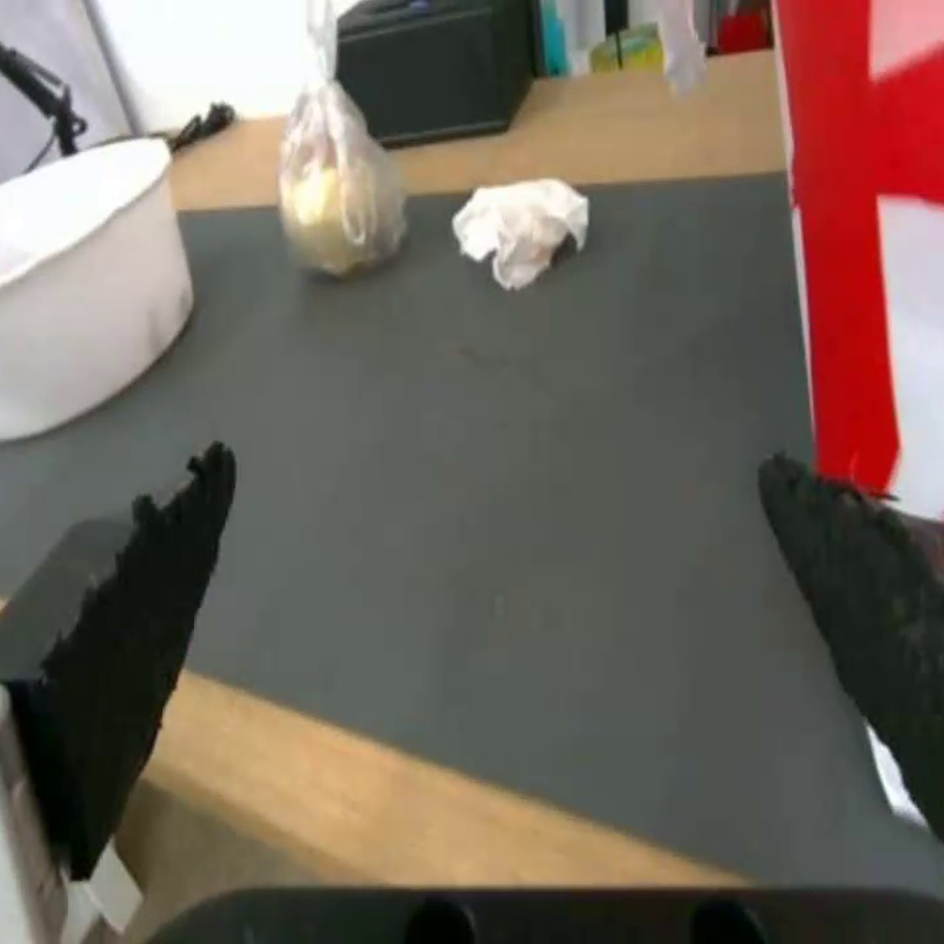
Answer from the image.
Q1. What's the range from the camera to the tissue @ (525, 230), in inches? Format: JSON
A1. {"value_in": 16.7}

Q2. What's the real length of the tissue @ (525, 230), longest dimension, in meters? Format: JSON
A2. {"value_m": 0.085}

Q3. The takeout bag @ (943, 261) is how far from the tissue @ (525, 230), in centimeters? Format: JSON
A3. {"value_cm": 30.5}

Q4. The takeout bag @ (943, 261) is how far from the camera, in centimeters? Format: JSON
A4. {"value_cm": 13.7}

